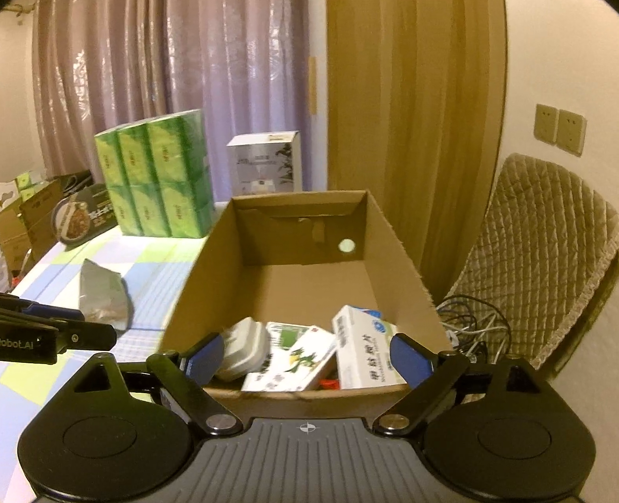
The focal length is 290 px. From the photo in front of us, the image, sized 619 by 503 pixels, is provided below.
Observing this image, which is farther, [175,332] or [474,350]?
[474,350]

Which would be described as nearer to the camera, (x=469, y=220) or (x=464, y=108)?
(x=464, y=108)

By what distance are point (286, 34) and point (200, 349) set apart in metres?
1.510

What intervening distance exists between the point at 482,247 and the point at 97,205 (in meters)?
1.031

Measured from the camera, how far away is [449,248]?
0.866m

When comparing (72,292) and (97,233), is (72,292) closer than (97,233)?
Yes

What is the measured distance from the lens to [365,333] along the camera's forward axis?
272 mm

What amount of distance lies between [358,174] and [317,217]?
0.334 meters

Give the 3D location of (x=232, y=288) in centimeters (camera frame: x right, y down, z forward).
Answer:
(-11.1, 5.3, 41.4)

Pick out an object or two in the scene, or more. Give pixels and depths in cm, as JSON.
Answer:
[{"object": "silver foil pouch", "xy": [105, 295], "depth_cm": 36.7}, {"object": "open cardboard box", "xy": [206, 285], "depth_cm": 30.9}, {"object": "white plastic case", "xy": [245, 344], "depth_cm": 28.1}, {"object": "dragon-printed box", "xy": [296, 364], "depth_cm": 26.1}, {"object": "white-and-green medicine box", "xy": [361, 348], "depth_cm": 25.2}]

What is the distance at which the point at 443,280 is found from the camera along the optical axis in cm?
93.1

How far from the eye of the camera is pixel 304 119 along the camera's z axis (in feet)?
4.582

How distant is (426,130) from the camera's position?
67.2cm

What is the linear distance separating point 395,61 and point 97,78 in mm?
1619

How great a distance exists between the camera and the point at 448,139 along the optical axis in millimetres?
685

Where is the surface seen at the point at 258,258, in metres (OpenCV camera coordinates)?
(-0.085, 0.011, 0.494)

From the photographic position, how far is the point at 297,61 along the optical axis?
1243 mm

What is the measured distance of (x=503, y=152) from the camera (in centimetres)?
67.4
